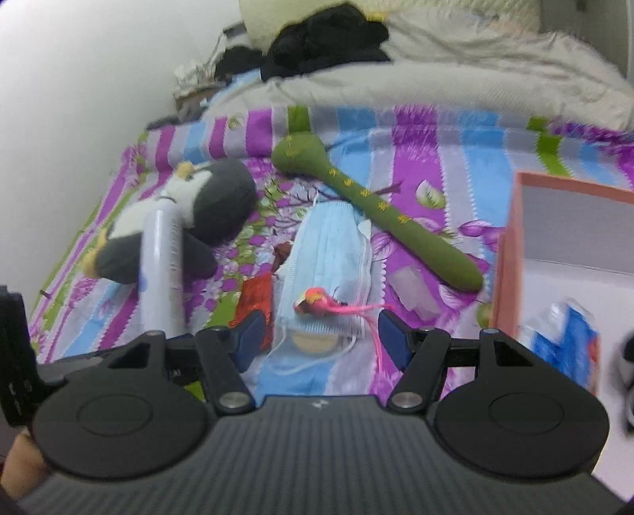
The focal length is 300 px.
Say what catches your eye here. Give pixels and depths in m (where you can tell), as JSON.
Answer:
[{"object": "small pink bird toy", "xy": [317, 303], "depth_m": 0.273}, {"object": "long green plush", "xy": [380, 210], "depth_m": 0.368}, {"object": "pink box", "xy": [511, 254]}, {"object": "wall", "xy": [79, 79]}, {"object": "blue face mask", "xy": [329, 254], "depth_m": 0.329}, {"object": "white spray bottle", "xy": [161, 273], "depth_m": 0.330}]

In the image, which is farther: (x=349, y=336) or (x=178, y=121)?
(x=178, y=121)

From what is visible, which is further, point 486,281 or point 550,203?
point 486,281

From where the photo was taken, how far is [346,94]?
528mm

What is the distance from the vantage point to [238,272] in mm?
394

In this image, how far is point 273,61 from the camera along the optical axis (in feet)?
2.718

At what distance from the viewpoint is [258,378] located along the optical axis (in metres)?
0.278

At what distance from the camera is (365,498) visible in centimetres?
3.5

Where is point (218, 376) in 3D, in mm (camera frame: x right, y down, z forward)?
(-28, 35, 71)

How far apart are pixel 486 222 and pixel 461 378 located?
0.675 feet

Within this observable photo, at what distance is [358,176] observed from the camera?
45.1cm

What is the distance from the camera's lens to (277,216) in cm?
45.0

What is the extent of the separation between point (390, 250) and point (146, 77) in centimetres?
174.0

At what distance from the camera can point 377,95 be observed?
501 millimetres

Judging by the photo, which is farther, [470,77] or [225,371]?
[470,77]

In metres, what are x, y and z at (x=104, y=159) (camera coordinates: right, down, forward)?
(-1.050, -0.425, 1.094)

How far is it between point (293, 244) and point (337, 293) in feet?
0.296

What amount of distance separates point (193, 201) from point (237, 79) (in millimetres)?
1327
